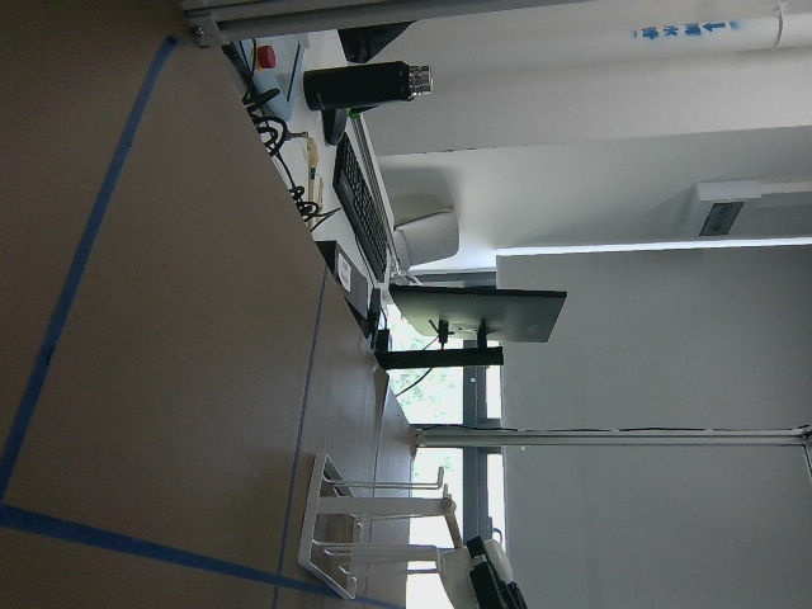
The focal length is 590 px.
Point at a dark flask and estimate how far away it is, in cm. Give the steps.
Pixel: (396, 81)
Edges: (305, 92), (430, 79)
Apparent size = √((430 - 305)² + (92 - 79)²) = 126 px
True size ≈ 22.4 cm
Distance = focal length × true size / apparent size = 590 × 22.4 / 126 = 104.9 cm
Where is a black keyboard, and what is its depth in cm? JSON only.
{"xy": [359, 206], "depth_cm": 134.7}
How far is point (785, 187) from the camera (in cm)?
241.3
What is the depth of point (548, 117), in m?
2.35
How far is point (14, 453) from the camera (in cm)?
29.7
